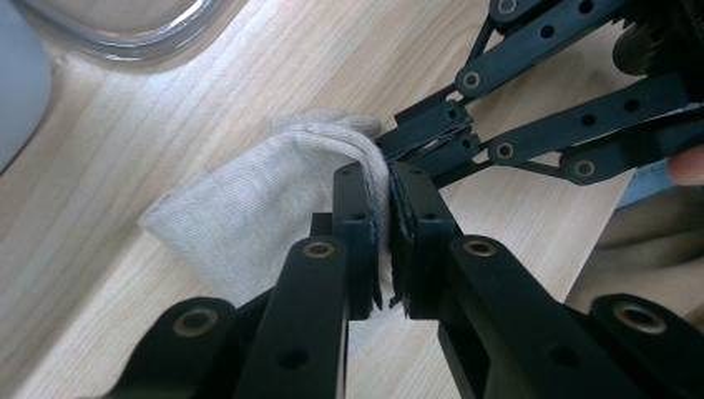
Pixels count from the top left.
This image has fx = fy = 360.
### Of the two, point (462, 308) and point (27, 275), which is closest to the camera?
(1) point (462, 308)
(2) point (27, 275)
1

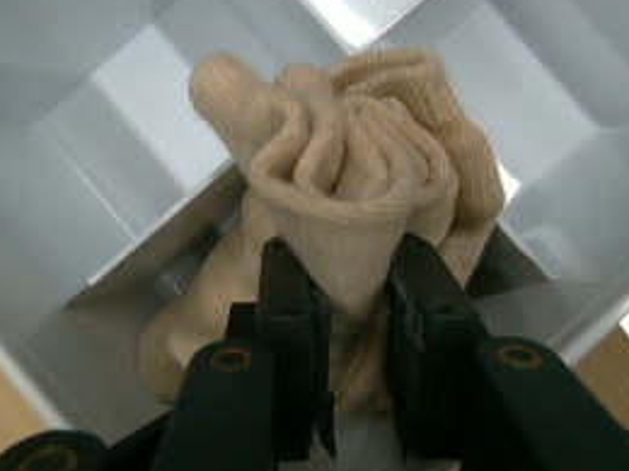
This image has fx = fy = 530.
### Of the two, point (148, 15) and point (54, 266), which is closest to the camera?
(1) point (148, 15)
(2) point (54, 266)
2

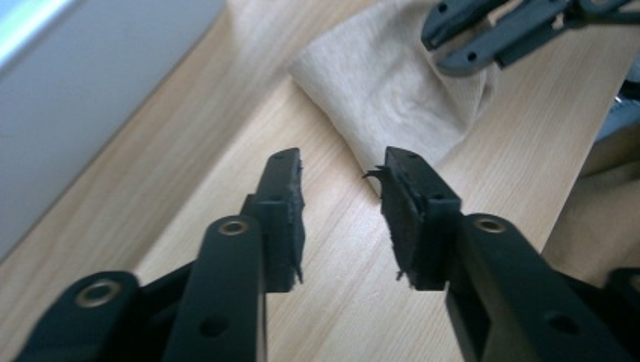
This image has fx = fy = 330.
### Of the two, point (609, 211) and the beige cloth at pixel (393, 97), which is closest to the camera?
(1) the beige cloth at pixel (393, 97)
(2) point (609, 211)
1

